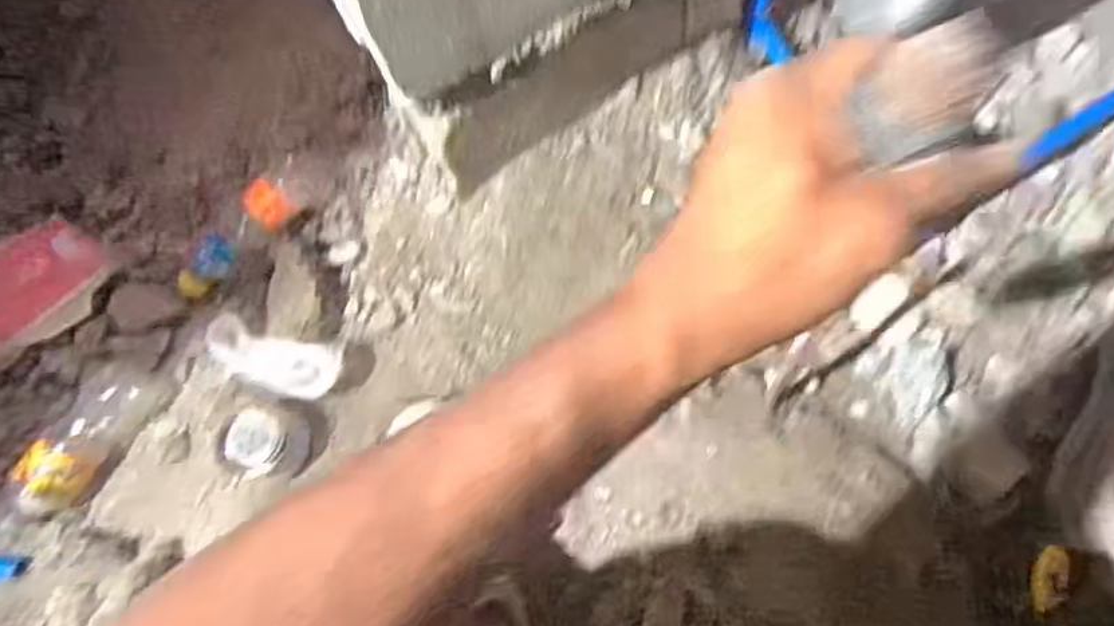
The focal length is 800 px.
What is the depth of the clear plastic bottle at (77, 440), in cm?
77.0
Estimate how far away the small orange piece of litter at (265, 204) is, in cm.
81.5
